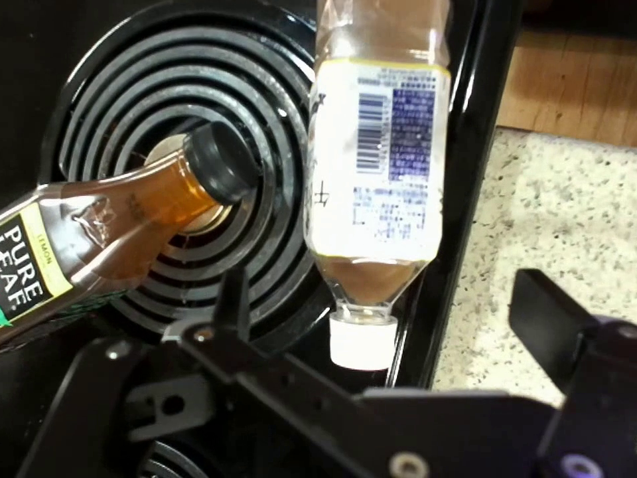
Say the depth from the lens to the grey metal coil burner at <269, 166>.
about 11 in
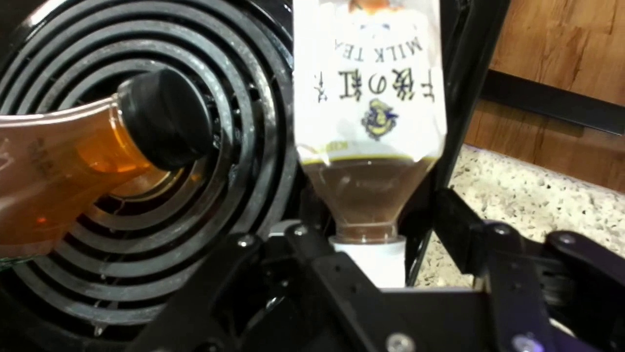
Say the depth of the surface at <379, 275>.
about 5 in
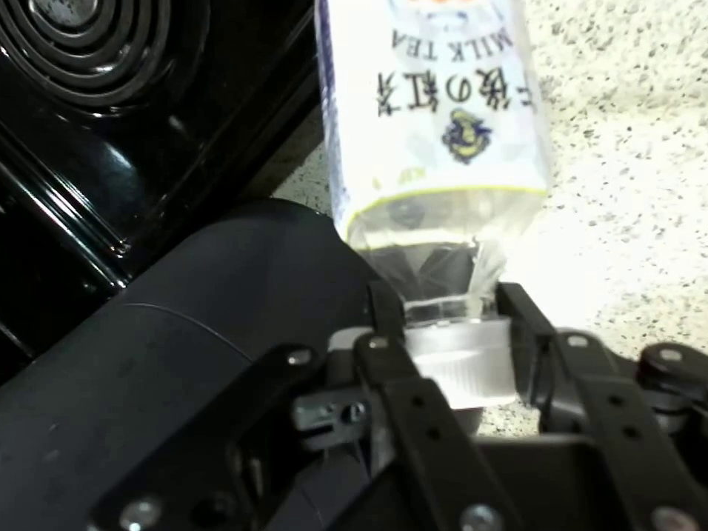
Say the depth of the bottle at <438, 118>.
about 5 in
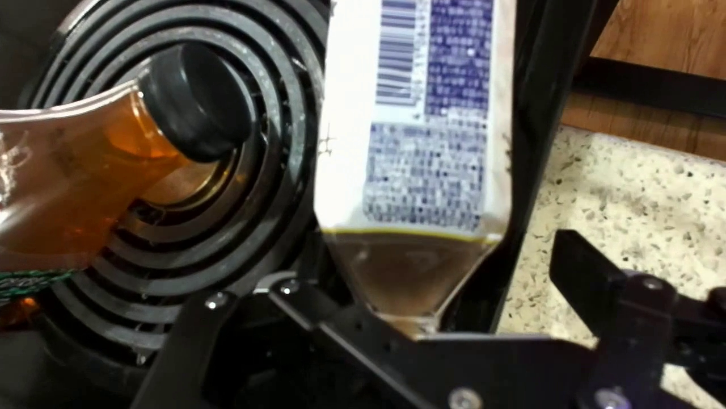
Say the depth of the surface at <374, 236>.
about 5 in
